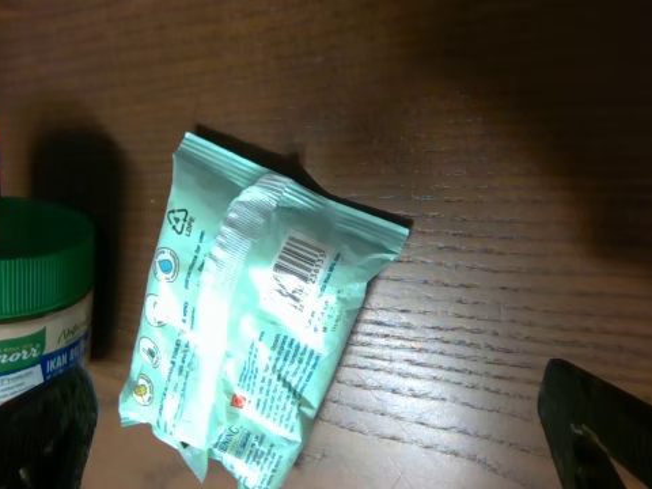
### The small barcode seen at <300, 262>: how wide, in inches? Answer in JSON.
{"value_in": 0.5}

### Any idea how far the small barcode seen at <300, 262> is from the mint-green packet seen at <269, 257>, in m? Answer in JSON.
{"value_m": 0.011}

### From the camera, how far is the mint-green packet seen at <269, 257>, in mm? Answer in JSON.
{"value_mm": 143}

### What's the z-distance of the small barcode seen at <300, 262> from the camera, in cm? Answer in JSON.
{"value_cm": 14.0}

